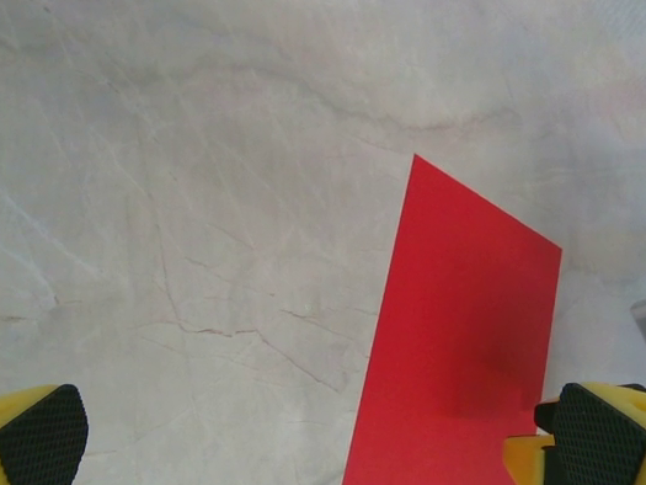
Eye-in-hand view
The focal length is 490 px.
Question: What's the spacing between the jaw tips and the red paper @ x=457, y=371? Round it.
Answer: 24 cm

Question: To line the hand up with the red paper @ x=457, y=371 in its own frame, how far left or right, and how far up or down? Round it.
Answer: 9 cm to the right; 14 cm down

